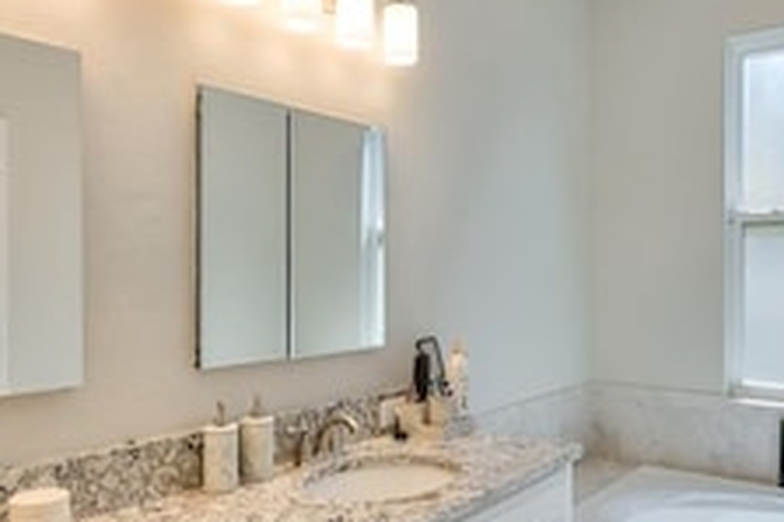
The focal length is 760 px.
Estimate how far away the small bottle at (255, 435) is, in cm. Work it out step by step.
Endpoints: (257, 397), (259, 482)
Actual size ≈ 18.2 cm
Apparent size = √((259 - 257)² + (482 - 397)²) = 85 px
Distance from the camera = focal length × actual size / apparent size = 760 × 18.2 / 85 = 162.7 cm
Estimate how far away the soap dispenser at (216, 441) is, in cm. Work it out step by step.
Endpoints: (218, 401), (220, 492)
Actual size ≈ 18.7 cm
Apparent size = √((220 - 218)² + (492 - 401)²) = 91 px
Distance from the camera = focal length × actual size / apparent size = 760 × 18.7 / 91 = 156.2 cm
